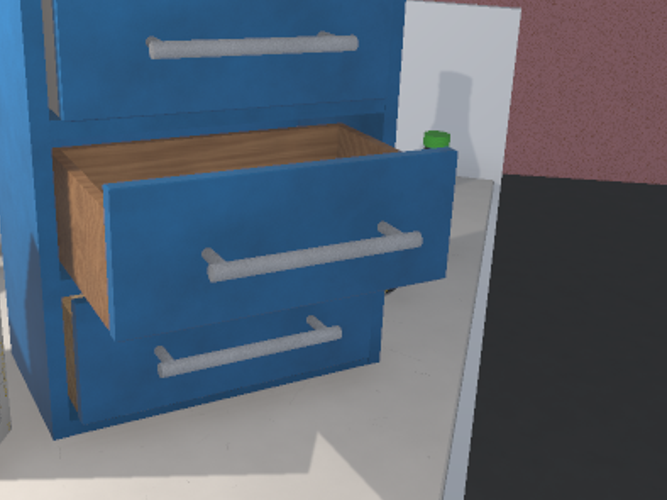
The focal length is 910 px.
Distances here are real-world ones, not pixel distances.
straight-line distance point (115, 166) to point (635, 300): 2240 mm
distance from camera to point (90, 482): 648 mm
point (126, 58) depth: 607 mm
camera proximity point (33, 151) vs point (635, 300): Point (33, 151)
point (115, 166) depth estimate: 689 mm
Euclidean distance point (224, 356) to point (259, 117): 180 mm
